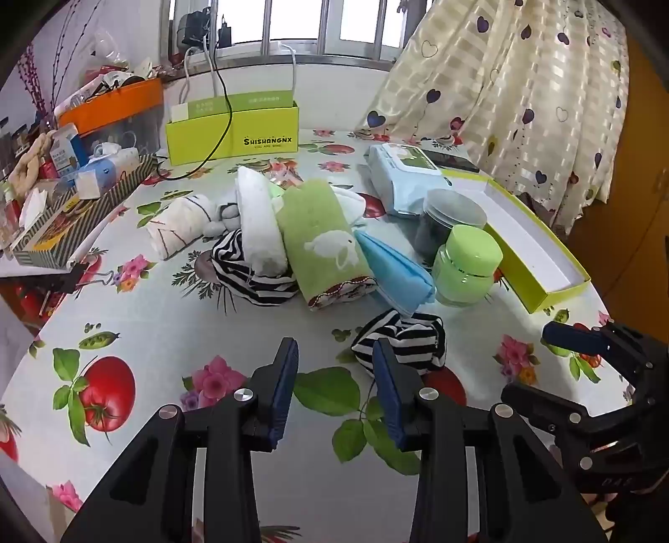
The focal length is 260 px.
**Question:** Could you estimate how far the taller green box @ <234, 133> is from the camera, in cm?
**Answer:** Estimated at 41.3 centimetres.

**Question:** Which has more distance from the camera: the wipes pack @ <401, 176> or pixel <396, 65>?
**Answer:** Probably pixel <396, 65>.

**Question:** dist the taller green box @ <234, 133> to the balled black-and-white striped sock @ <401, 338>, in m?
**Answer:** The distance is about 0.472 metres.

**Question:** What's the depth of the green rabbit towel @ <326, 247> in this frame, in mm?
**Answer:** 197 millimetres.

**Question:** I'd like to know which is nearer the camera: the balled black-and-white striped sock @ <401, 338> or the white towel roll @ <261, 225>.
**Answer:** the balled black-and-white striped sock

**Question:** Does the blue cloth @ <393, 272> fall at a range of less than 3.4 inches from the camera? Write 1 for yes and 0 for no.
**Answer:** 0

